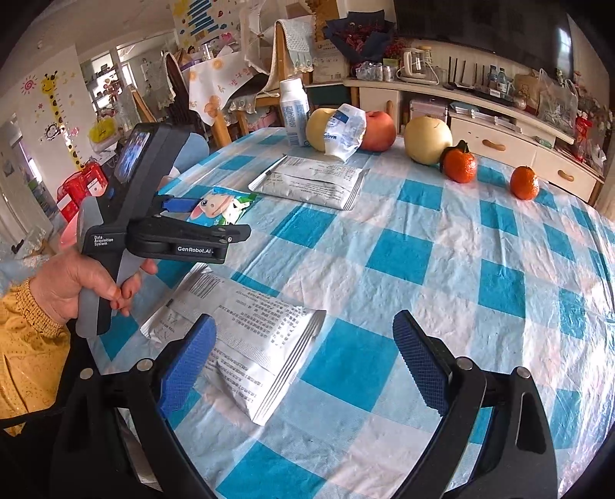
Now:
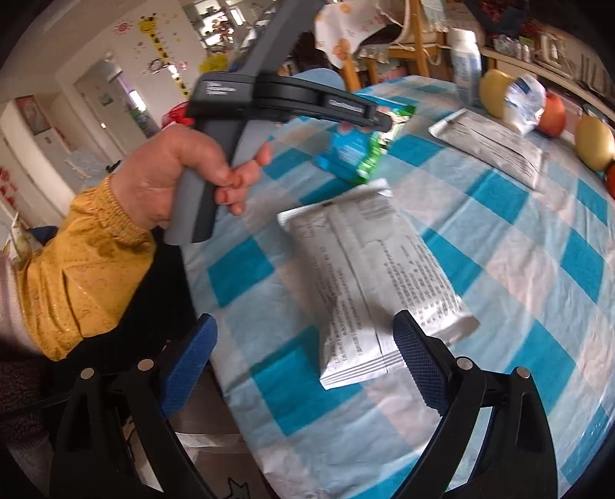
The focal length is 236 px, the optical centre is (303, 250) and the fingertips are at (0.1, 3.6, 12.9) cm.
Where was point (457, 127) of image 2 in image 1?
[272, 176]
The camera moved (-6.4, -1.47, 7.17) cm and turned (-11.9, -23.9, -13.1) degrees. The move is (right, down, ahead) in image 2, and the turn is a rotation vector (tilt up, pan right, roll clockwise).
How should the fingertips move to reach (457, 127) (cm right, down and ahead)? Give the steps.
Same point in image 1: (272, 176)
Lens distortion: too large to triangulate
Depth ≈ 20.0 cm
Right of the camera ≈ 17.5 cm
Down from the camera ≈ -14.1 cm
From the fingertips = (right, down, depth) − fingertips = (17.5, -14.1, 20.0) − (0.1, 3.6, 12.9) = (17.4, -17.7, 7.1) cm
Between the fingers? no
